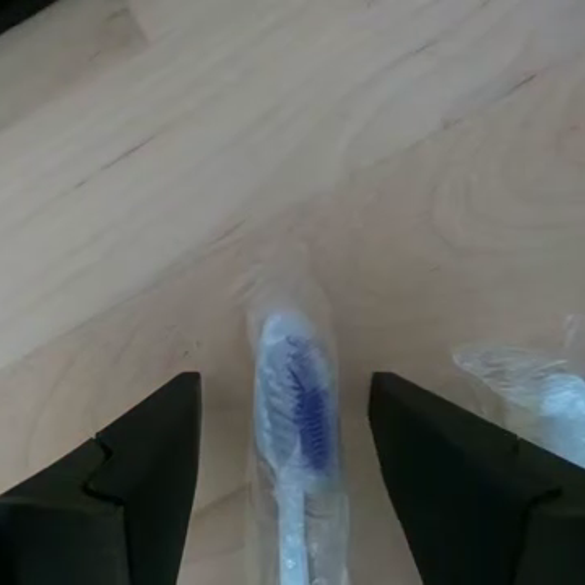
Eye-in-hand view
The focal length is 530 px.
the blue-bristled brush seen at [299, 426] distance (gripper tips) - 0.3 inches
